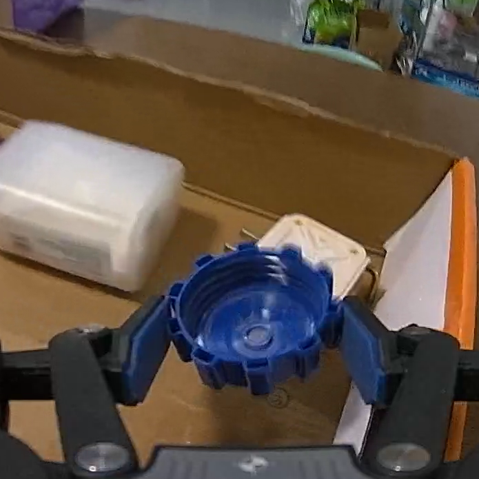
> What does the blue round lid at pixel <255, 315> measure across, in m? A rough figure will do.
0.04
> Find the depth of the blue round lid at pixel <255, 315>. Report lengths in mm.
139
